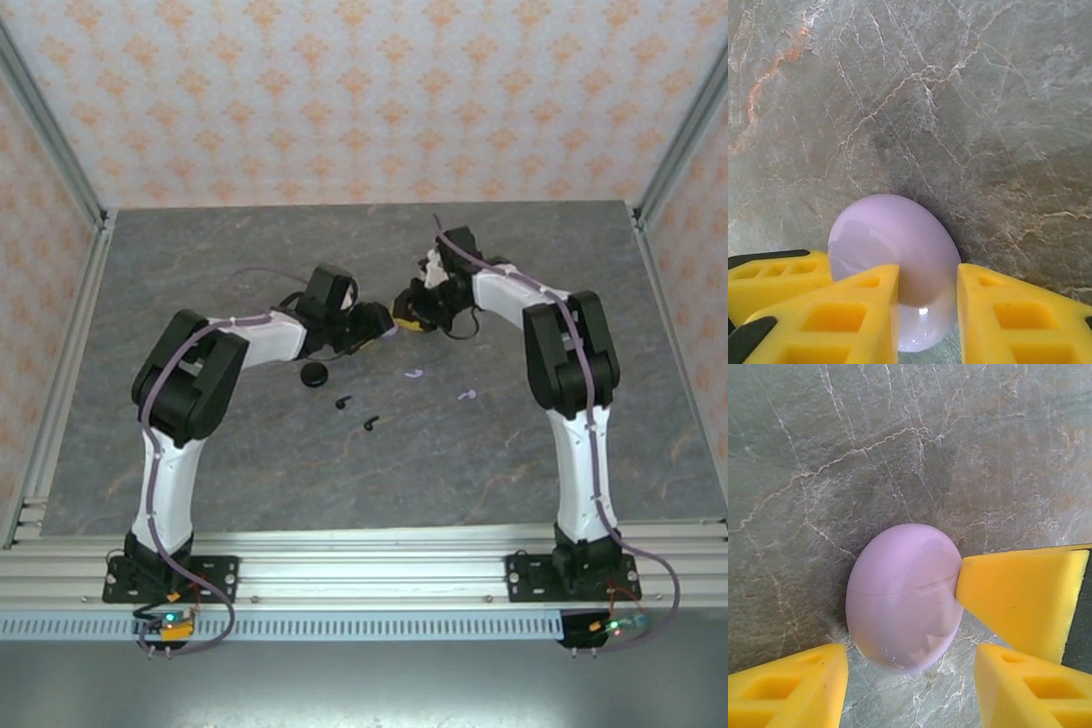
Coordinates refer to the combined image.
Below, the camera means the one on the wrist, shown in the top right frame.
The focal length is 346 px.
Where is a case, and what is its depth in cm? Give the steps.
Pixel: (895, 236)
Endpoints: (847, 207), (953, 322)
Apparent size = sqrt((953 - 847)^2 + (322 - 207)^2) = 156 px
True size ≈ 4.6 cm
Distance = focal length * true size / apparent size = 346 * 4.6 / 156 = 10.2 cm
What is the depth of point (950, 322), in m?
0.098
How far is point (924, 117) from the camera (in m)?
0.101
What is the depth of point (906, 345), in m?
0.101
